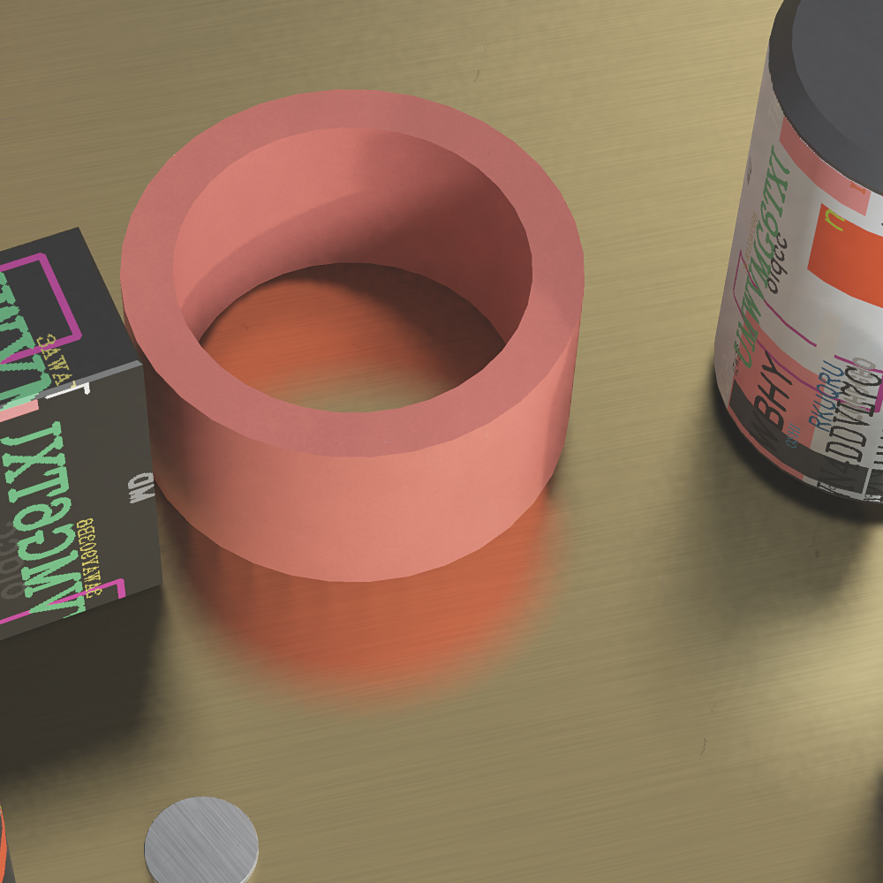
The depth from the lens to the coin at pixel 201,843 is 592 mm.
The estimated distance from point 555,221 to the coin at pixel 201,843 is 152 mm.
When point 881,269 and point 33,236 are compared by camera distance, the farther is point 33,236.
